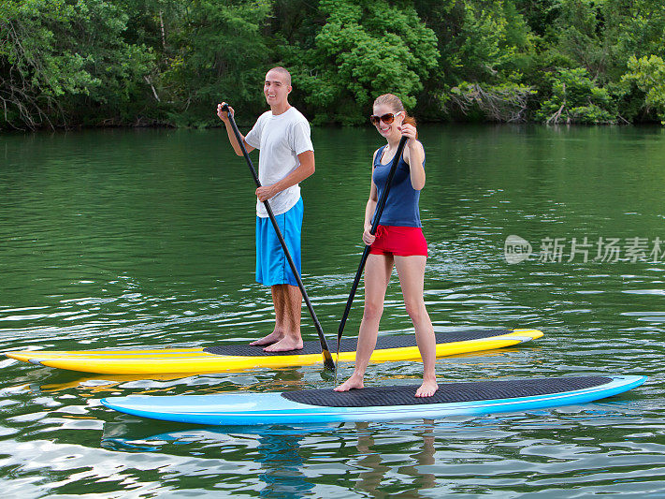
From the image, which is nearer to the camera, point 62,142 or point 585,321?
point 585,321

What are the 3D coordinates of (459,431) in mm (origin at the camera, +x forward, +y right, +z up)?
(10599, 780, -1113)

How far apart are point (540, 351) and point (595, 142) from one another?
4781 cm

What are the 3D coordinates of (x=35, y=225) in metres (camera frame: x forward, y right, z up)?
(27.00, -4.64, 0.38)

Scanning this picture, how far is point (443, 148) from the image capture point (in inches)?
2287

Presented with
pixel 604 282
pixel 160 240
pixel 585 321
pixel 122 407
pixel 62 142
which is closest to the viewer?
pixel 122 407

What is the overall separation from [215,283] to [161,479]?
9.92 metres

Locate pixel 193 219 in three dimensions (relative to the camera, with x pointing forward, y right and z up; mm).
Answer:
(28523, -2299, 494)

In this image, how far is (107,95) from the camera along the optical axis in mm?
79781

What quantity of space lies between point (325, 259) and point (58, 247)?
13.1 ft

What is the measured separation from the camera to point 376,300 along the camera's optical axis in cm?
1130

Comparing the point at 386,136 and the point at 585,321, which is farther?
the point at 585,321

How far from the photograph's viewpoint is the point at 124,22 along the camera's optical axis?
257ft

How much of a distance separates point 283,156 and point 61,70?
5770cm

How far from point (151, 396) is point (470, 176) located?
3017 centimetres

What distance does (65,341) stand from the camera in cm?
1460

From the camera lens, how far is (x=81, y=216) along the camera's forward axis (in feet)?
94.8

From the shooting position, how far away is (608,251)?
22380 mm

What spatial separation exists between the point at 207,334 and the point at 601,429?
5.32m

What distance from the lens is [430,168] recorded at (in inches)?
1764

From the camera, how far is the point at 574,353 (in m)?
13.8

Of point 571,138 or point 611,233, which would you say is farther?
point 571,138

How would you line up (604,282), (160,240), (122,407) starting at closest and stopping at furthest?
(122,407) → (604,282) → (160,240)
